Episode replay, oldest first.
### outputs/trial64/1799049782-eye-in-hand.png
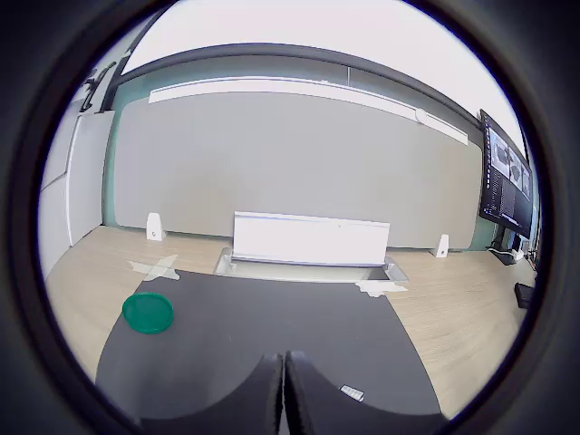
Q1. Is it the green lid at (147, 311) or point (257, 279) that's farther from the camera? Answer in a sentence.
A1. Of the two, the green lid at (147, 311) and point (257, 279), the farther is point (257, 279).

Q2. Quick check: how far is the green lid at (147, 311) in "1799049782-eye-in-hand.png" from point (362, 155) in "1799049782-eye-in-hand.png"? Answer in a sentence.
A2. The distance from the green lid at (147, 311) in "1799049782-eye-in-hand.png" to point (362, 155) in "1799049782-eye-in-hand.png" is 0.442 metres.

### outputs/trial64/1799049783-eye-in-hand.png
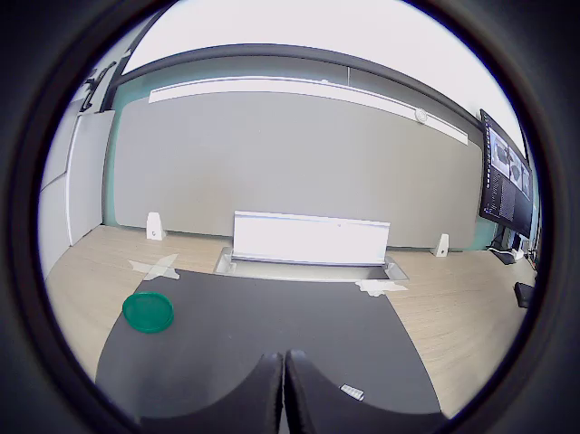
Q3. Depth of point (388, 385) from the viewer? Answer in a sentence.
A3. From the viewpoint of this photo, point (388, 385) is 0.191 metres away.

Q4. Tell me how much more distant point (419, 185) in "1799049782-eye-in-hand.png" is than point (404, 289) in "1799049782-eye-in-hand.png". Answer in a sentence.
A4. How much farther point (419, 185) in "1799049782-eye-in-hand.png" is than point (404, 289) in "1799049782-eye-in-hand.png" from the camera: 0.073 metres.

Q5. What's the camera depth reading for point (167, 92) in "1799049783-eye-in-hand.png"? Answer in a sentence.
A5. Point (167, 92) in "1799049783-eye-in-hand.png" sits 0.367 metres from the camera.

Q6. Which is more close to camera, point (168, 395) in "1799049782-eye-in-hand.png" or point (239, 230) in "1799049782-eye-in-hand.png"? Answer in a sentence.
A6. Comparing point (168, 395) in "1799049782-eye-in-hand.png" and point (239, 230) in "1799049782-eye-in-hand.png", the smaller distance from the camera belongs to point (168, 395) in "1799049782-eye-in-hand.png".

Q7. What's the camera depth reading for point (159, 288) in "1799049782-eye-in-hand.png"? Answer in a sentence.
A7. The distance between the camera and point (159, 288) in "1799049782-eye-in-hand.png" comes out to 0.324 metres.

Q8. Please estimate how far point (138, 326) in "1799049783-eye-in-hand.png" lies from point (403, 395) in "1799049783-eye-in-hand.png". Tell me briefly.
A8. Straight-line distance, point (138, 326) in "1799049783-eye-in-hand.png" to point (403, 395) in "1799049783-eye-in-hand.png": 0.318 metres.

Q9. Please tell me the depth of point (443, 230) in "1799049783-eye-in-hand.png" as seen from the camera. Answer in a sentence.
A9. Looking through the camera, point (443, 230) in "1799049783-eye-in-hand.png" is about 0.517 metres away.

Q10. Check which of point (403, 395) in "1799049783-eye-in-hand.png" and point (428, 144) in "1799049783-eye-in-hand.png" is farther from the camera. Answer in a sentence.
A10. Of point (403, 395) in "1799049783-eye-in-hand.png" and point (428, 144) in "1799049783-eye-in-hand.png", the one with the larger depth is point (428, 144) in "1799049783-eye-in-hand.png".

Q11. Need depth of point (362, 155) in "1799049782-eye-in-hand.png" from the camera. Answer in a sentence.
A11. From the lens, point (362, 155) in "1799049782-eye-in-hand.png" is about 0.445 metres away.

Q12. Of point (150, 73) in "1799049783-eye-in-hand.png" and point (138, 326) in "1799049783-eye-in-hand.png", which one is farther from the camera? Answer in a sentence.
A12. Of point (138, 326) in "1799049783-eye-in-hand.png" and point (150, 73) in "1799049783-eye-in-hand.png", the more remote from the camera is point (150, 73) in "1799049783-eye-in-hand.png".

